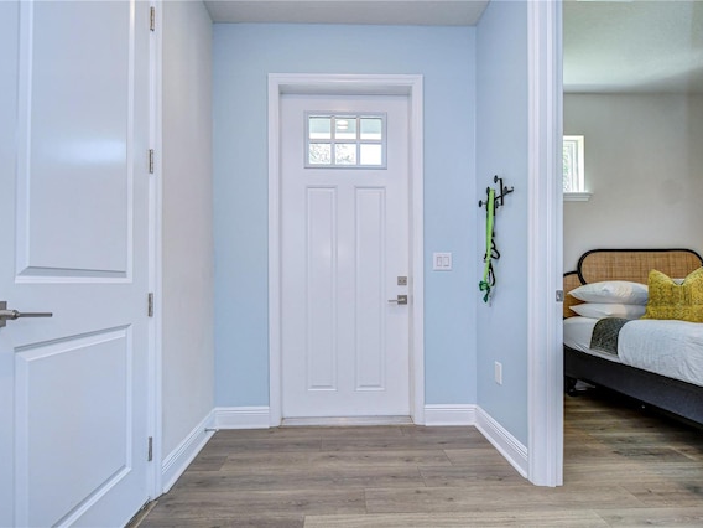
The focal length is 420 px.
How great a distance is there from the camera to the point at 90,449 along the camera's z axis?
4.65 ft

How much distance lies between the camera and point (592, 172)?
154 inches

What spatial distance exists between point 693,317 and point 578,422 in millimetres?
995

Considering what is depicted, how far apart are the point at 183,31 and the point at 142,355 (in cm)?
165

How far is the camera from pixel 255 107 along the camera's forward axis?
278 cm

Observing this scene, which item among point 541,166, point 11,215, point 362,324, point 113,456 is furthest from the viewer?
point 362,324

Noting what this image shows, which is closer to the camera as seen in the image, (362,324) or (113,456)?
(113,456)

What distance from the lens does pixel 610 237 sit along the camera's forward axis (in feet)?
12.8

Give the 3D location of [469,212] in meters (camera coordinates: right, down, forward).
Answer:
(0.78, -0.34, 2.82)

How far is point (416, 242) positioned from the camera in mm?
2801

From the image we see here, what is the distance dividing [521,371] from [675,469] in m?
0.90

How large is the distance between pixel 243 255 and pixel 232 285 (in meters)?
0.21

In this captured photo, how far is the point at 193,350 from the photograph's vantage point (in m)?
2.34

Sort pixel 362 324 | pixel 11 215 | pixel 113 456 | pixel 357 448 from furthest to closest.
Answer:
pixel 362 324, pixel 357 448, pixel 113 456, pixel 11 215

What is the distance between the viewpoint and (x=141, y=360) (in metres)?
1.76

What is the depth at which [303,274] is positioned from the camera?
2.90m

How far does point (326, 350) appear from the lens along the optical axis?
9.54 ft

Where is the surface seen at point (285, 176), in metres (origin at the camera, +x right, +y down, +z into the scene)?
(-0.45, -0.60, 2.91)

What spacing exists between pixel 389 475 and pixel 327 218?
162 centimetres

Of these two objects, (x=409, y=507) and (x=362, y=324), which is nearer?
(x=409, y=507)

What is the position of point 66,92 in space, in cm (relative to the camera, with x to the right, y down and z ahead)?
(-87, -52, 129)

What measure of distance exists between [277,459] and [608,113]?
4.05 m
